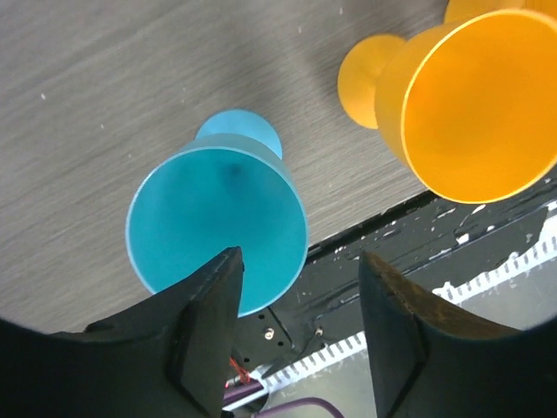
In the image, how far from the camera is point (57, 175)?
32.4cm

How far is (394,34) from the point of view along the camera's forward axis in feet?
0.963

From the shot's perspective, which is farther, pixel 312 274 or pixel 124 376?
pixel 312 274

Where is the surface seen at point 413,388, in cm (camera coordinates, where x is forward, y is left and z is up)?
(6.8, -2.5, -3.4)

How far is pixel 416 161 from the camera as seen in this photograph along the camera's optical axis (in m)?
0.201

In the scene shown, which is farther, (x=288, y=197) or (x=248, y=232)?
(x=248, y=232)

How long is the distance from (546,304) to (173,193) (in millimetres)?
424

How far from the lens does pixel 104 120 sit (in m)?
0.309

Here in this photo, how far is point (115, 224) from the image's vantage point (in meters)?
0.342

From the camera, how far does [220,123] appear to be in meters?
0.312

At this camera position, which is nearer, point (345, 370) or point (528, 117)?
point (528, 117)

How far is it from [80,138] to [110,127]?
26mm

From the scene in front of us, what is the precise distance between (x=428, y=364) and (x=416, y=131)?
192 mm

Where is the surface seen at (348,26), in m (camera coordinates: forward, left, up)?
(0.291, -0.055, 0.143)

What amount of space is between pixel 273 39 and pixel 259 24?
0.58 inches

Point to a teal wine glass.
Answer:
(216, 218)

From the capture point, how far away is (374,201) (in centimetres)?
34.7

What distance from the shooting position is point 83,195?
1.087 ft
